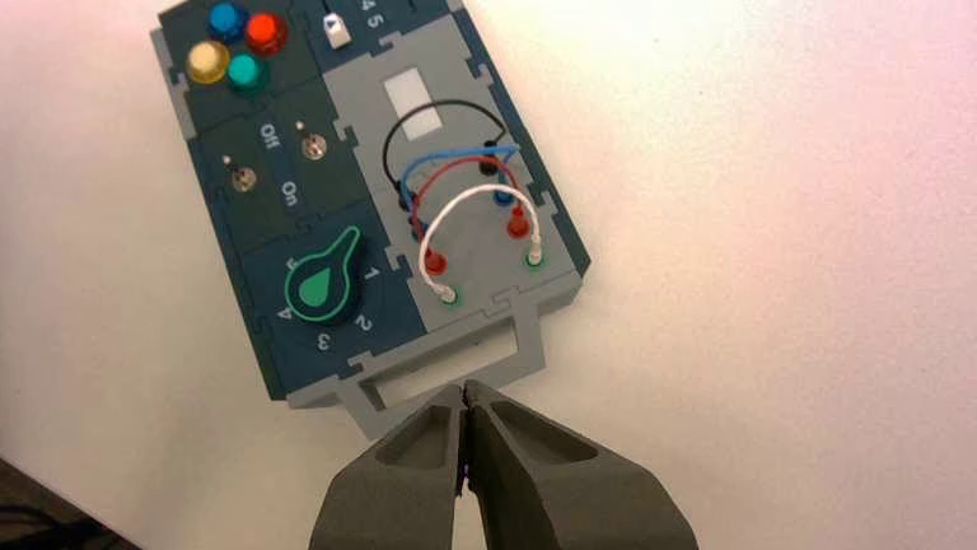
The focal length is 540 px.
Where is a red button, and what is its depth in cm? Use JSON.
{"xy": [267, 28], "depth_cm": 37.8}
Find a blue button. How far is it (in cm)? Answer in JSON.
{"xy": [229, 35], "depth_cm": 38.8}
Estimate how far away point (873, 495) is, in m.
0.36
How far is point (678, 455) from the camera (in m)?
0.38
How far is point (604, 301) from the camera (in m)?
0.41
